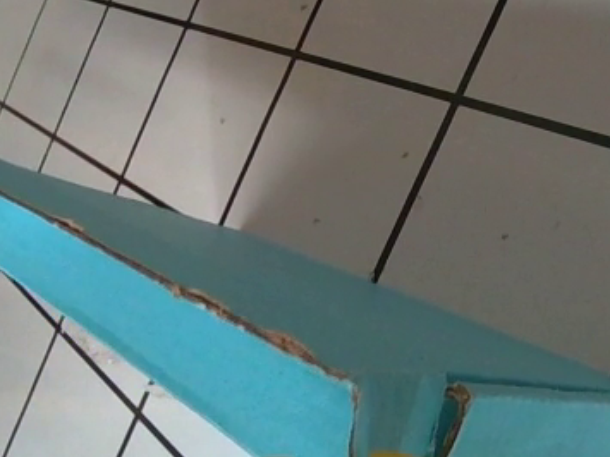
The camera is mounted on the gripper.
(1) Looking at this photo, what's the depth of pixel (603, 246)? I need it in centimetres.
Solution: 22 cm
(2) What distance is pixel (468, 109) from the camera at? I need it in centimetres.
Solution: 27 cm
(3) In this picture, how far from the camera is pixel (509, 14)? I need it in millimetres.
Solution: 265 mm
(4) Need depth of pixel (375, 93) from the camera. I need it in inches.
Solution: 12 in
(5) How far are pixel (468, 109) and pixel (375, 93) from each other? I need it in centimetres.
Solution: 5 cm
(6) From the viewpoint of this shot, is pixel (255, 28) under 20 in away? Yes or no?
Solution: yes
